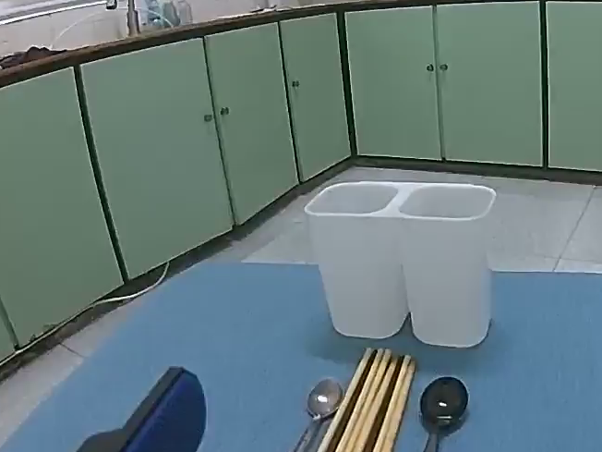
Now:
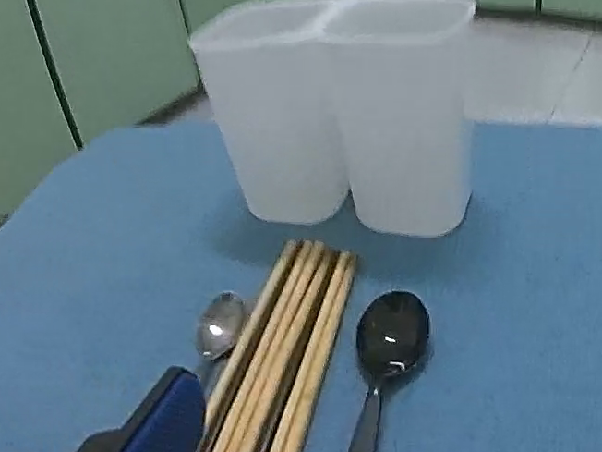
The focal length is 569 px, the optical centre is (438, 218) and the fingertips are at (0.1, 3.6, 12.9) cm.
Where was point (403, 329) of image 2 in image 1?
[451, 399]
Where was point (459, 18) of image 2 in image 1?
[488, 202]
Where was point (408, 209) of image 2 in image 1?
[449, 328]
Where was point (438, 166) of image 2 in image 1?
[471, 301]
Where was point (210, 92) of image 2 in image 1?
[313, 244]
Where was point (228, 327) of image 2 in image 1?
[331, 399]
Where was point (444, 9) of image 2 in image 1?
[478, 196]
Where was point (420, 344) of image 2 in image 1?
[463, 408]
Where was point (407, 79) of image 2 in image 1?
[454, 244]
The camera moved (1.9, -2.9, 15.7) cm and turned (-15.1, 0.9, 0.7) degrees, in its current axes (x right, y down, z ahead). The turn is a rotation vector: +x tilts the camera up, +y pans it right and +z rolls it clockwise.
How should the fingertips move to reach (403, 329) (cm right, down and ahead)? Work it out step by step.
In image 1: (451, 399)
Lens distortion: small
With the camera's turn undone = (451, 399) rotated by (15.1, -0.9, -0.7) degrees = (443, 243)
Parallax in y = 243 - 329 = -86 px
Pixels from centre = 243 - 218 = 25 px
Depth = (focal length × move down - pixels from centre × move ahead) / parallax = (569 × (-2.9) - 25 × 15.7) / (-86) = (-1650.1 - 392.5) / (-86) = -2042.6 / (-86) = 23.8 cm
Right of the camera = (x - centre x) × depth / focal length = (403 - 438) × 23.8 / 569 = -1.5 cm
Down from the camera = (y - centre y) × depth / focal length = (329 - 218) × 23.8 / 569 = 4.6 cm
Offset = (right, down, depth) - fingertips = (-1.5, 4.6, 23.8) - (0.1, 3.6, 12.9) = (-1.6, 1.0, 10.9) cm
If I closed now, would that point be between the fingertips? no
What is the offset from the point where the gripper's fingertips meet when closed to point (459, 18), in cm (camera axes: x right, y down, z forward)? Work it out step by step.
In image 1: (488, 202)
Lens distortion: too large to triangulate
Estimated depth ≈ 28.7 cm
Right of the camera ≈ 1.1 cm
Down from the camera ≈ -10.5 cm
Offset = (right, down, depth) - fingertips = (1.1, -10.5, 28.7) - (0.1, 3.6, 12.9) = (1.0, -14.1, 15.8) cm
If I closed now, would that point be between the fingertips? no
